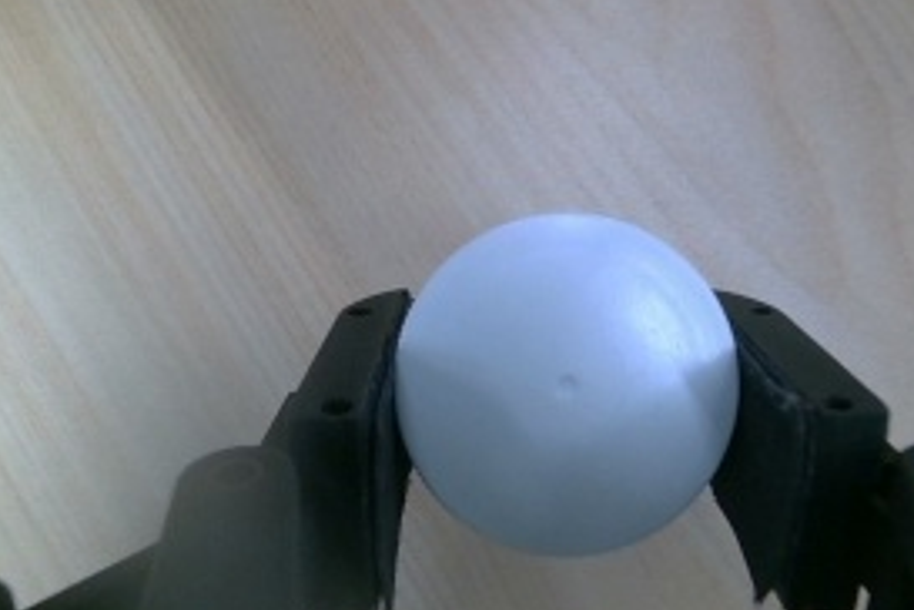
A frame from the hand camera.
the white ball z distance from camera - 82 millimeters
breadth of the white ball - 40 millimeters
